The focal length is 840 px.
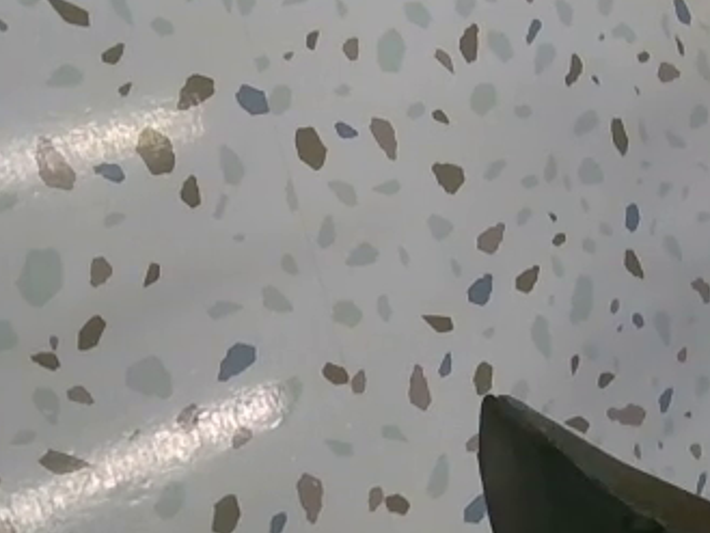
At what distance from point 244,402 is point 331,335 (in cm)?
4.9

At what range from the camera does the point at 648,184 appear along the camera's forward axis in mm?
489

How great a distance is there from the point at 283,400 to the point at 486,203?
0.145 metres

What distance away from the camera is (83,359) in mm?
298

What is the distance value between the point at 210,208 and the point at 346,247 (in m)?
0.067

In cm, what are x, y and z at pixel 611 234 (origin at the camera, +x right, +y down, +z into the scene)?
(13.8, -1.7, 46.8)

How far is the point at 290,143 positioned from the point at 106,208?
0.283 feet

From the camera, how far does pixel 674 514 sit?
95 mm

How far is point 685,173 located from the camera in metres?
0.510

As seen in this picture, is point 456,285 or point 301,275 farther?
point 456,285

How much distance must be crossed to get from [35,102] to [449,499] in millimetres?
250

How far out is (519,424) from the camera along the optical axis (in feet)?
0.424

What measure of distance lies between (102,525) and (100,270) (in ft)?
0.306

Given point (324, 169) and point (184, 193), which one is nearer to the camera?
point (184, 193)

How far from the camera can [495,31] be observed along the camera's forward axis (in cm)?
42.8

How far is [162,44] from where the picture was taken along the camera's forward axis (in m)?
0.324

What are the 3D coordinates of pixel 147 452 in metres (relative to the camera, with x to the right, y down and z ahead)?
(-0.078, 0.070, 0.310)

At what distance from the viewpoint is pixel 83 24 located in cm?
30.6

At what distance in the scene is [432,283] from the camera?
0.394m

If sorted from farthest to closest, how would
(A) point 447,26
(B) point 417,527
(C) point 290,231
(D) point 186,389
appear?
1. (A) point 447,26
2. (B) point 417,527
3. (C) point 290,231
4. (D) point 186,389

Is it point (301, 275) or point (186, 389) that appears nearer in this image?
point (186, 389)

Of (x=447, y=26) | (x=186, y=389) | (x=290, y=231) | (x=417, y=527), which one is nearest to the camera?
(x=186, y=389)

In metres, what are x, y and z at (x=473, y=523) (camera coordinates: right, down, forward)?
(0.055, 0.121, 0.400)
